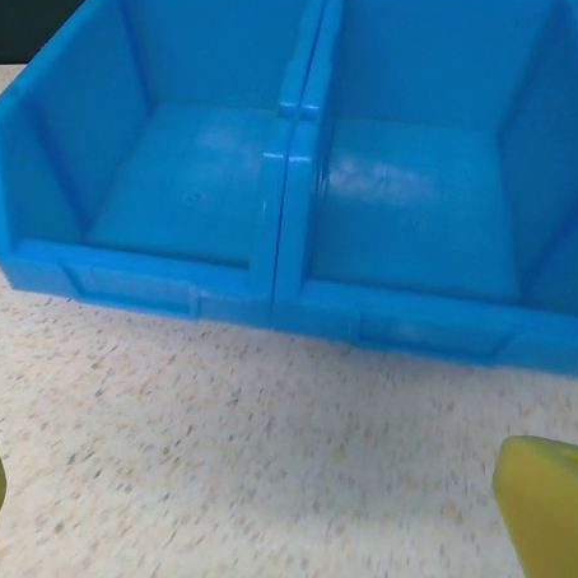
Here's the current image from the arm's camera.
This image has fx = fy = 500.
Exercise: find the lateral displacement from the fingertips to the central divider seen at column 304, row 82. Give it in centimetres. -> 3.0 cm right
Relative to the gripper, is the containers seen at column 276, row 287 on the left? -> No
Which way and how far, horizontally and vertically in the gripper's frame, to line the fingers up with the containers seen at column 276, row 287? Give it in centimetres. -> 1.6 cm right and 3.8 cm down
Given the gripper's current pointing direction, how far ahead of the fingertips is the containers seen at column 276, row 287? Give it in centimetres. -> Roughly 14.4 cm
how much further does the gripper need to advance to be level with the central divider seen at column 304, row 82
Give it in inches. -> Roughly 7.9 in
